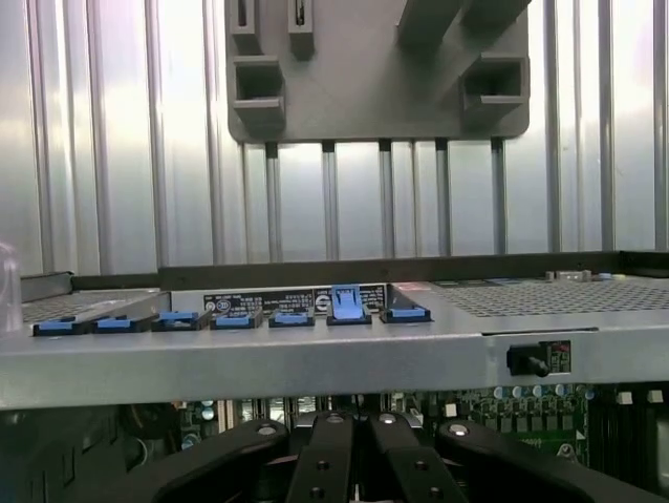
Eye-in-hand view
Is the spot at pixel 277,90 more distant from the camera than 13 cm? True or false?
True
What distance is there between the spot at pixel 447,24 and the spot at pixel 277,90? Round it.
~12 cm
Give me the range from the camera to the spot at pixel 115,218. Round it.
~28 cm
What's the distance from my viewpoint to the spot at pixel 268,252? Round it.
~29 cm
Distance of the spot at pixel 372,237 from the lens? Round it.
~29 cm
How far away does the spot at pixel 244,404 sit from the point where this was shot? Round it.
~27 cm
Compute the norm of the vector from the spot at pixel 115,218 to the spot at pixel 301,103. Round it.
~15 cm
